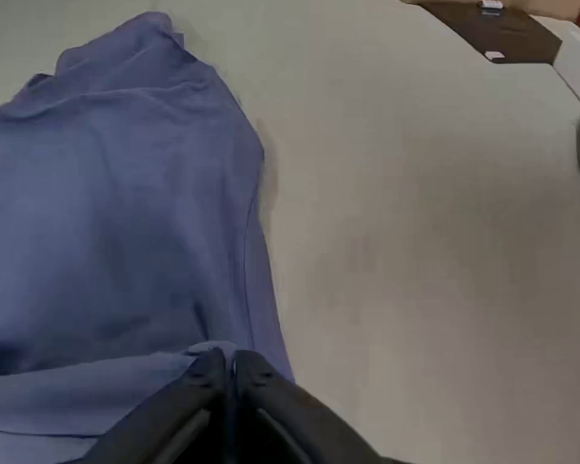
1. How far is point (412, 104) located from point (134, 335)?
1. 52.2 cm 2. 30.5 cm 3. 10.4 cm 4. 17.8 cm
2.
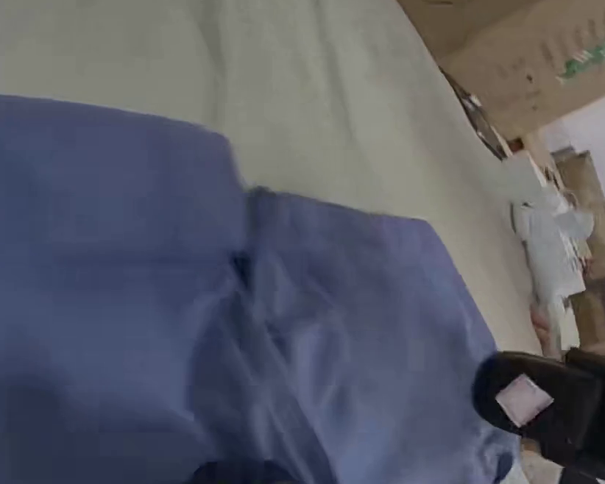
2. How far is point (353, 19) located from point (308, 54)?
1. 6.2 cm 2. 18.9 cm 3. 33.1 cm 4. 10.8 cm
2.
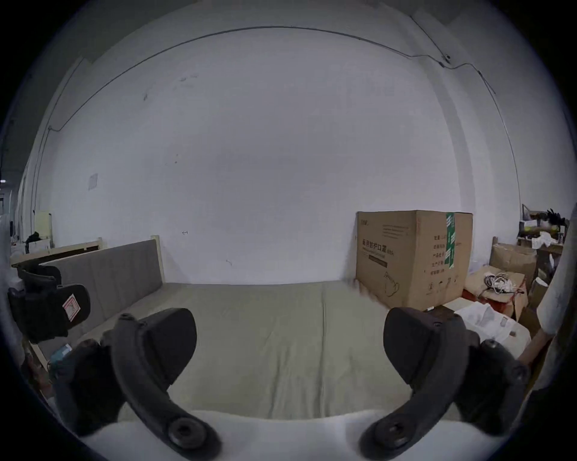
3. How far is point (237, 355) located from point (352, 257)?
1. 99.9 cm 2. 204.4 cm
1.
